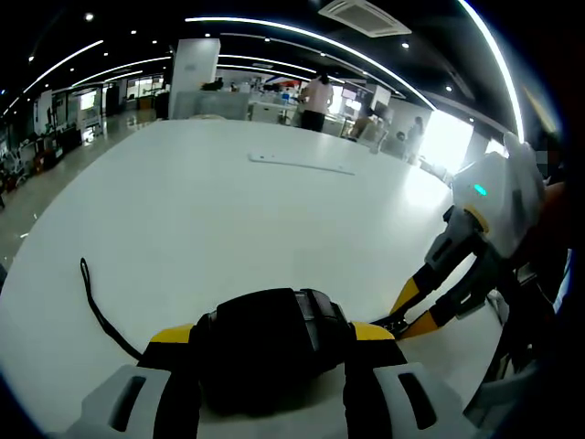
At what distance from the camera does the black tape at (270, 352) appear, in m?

0.06 meters or so.

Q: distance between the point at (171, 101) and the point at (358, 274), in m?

It's about 5.79 meters.

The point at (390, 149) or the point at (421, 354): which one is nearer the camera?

Pretty sure it's the point at (421, 354).

